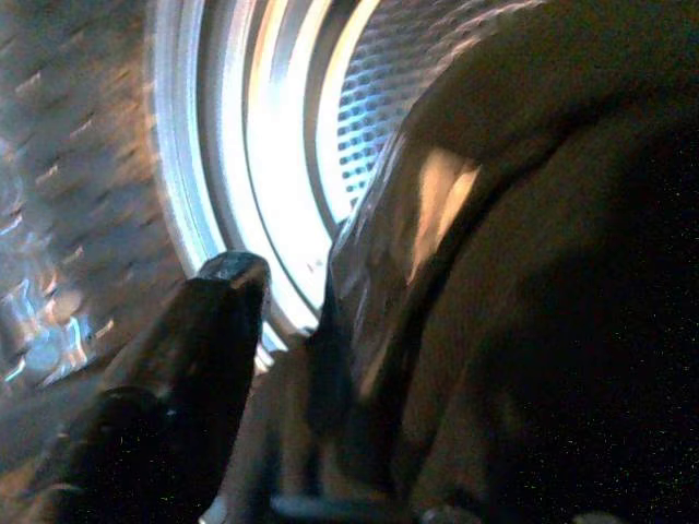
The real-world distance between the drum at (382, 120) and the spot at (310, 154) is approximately 3 inches.
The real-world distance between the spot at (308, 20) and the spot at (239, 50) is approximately 3 inches.
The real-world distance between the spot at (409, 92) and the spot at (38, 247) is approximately 14 inches.
